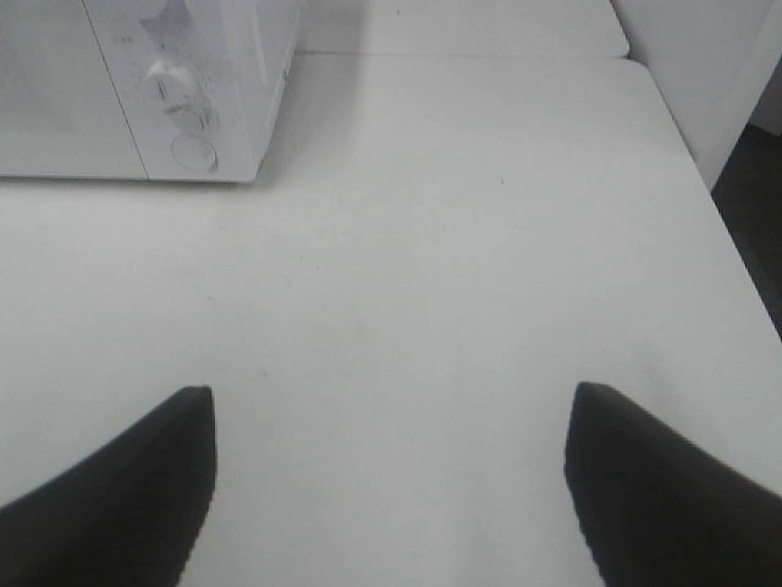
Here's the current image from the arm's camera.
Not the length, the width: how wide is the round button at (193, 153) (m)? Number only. 0.036
